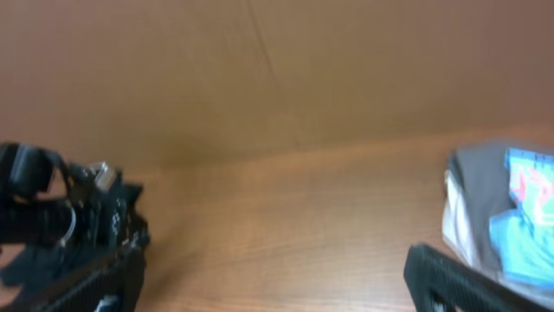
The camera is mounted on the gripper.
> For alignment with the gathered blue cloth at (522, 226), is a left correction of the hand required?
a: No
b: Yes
a
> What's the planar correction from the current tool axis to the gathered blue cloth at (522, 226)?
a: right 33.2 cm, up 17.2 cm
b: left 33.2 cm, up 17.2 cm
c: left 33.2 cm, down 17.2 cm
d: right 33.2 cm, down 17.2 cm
d
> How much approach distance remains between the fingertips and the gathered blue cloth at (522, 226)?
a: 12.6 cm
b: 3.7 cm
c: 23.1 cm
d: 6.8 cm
c
